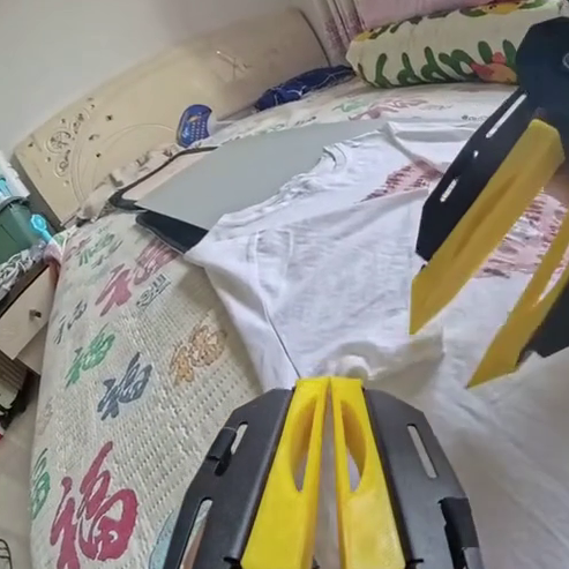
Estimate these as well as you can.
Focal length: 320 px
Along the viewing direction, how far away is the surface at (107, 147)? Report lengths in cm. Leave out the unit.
234.2

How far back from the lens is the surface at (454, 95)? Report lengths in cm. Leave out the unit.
109.0

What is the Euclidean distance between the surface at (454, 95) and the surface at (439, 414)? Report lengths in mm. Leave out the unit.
1341

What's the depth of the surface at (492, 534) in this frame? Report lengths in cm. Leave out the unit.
13.3

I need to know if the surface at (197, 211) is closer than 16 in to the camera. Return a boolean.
False

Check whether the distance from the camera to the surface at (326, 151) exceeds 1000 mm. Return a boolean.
False

